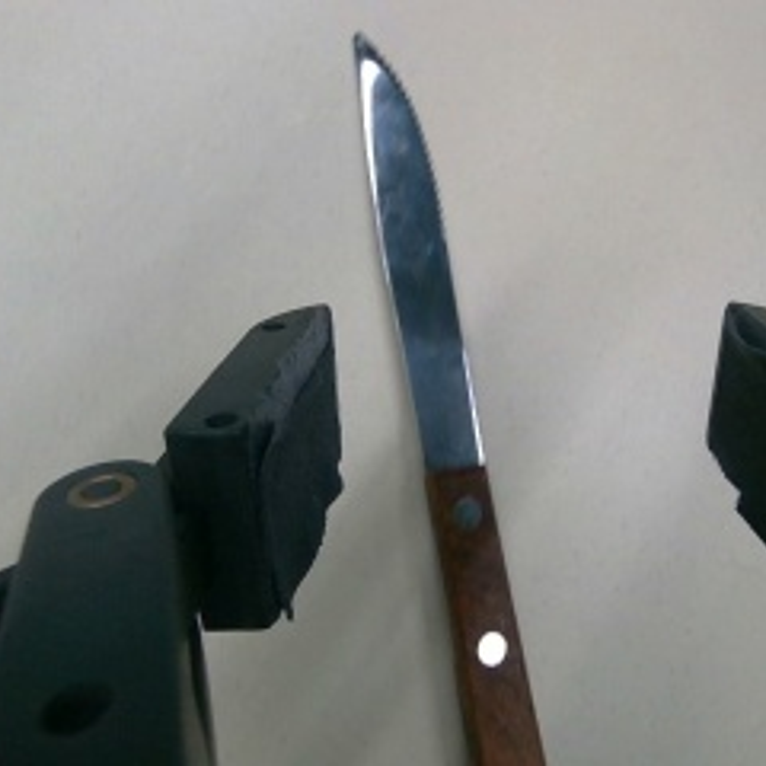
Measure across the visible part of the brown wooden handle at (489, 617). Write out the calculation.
Actual span: about 1.4 cm
Edge pixels: (452, 625), (514, 613)
Span in the image = sqrt((514 - 452)^2 + (625 - 613)^2) = 63 px
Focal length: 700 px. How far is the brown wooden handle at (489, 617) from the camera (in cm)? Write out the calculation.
Distance from the camera = focal length * actual span / span in the image = 700 * 1.4 / 63 = 15.6 cm
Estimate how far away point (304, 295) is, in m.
0.154
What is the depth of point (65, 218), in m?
0.145
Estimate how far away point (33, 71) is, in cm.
14.9
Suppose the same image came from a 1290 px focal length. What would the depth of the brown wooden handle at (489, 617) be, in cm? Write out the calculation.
Distance from the camera = focal length * actual span / span in the image = 1290 * 1.4 / 63 = 28.7 cm
